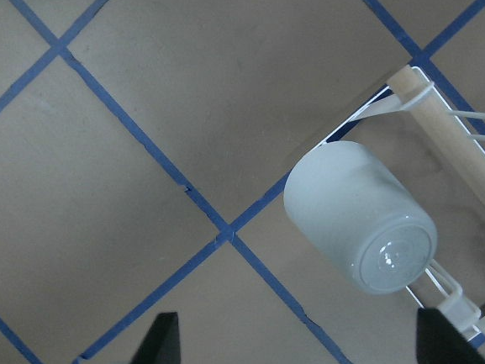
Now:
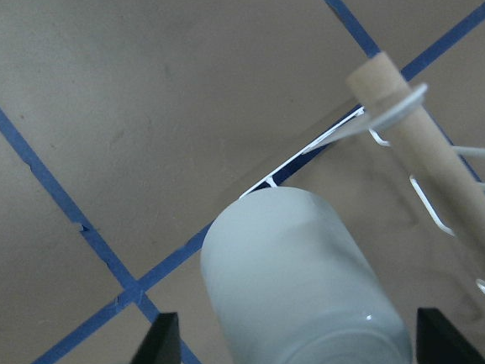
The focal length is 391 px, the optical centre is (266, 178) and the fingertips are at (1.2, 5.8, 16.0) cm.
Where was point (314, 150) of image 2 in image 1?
[358, 119]
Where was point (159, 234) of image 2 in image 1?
[243, 189]
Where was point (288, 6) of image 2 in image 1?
[330, 4]
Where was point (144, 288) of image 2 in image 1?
[234, 230]
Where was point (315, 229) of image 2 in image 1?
[368, 169]
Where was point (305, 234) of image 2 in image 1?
[362, 173]
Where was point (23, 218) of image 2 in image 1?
[143, 184]
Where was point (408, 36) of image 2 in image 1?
[428, 19]
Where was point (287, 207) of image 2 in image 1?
[346, 156]
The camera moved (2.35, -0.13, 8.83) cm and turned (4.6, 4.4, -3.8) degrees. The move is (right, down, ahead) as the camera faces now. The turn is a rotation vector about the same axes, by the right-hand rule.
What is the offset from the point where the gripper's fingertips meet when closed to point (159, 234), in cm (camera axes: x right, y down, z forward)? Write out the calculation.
In image 1: (243, 189)
Lens distortion: small
Corrected for the turn = (243, 189) rotated by (-4.6, -4.4, 3.8) degrees = (211, 218)
Shift in x = 211 - 159 = 52 px
Pixels from centre = 211 - 266 = -55 px
Depth = (focal length * move right - pixels from centre * move ahead) / shift = (391 * 2.35 - (-55) * 8.83) / 52 = (918.85 - (-485.65)) / 52 = 1404.5 / 52 = 27.0 cm
Right of the camera = (x - centre x) * depth / focal length = (159 - 266) * 27.0 / 391 = -7.4 cm
Down from the camera = (y - centre y) * depth / focal length = (234 - 178) * 27.0 / 391 = 3.9 cm
Offset = (right, down, depth) - fingertips = (-7.4, 3.9, 27.0) - (1.2, 5.8, 16.0) = (-8.6, -1.9, 11.0) cm
If I closed now, would that point be between the fingertips? no
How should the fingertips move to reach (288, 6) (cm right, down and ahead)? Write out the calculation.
In image 1: (330, 4)
Lens distortion: small
Corrected for the turn = (330, 4) rotated by (-4.6, -4.4, 3.8) degrees = (308, 45)
Shift in y = 45 - 6 = 39 px
Pixels from centre = 45 - 178 = -133 px
Depth = (focal length * move down - pixels from centre * move ahead) / shift = (391 * (-0.13) - (-133) * 8.83) / 39 = (-50.83 - (-1174.39)) / 39 = 1123.56 / 39 = 28.8 cm
Right of the camera = (x - centre x) * depth / focal length = (288 - 266) * 28.8 / 391 = 1.6 cm
Down from the camera = (y - centre y) * depth / focal length = (6 - 178) * 28.8 / 391 = -12.7 cm
Offset = (right, down, depth) - fingertips = (1.6, -12.7, 28.8) - (1.2, 5.8, 16.0) = (0.4, -18.5, 12.8) cm
If I closed now, would that point be between the fingertips? no
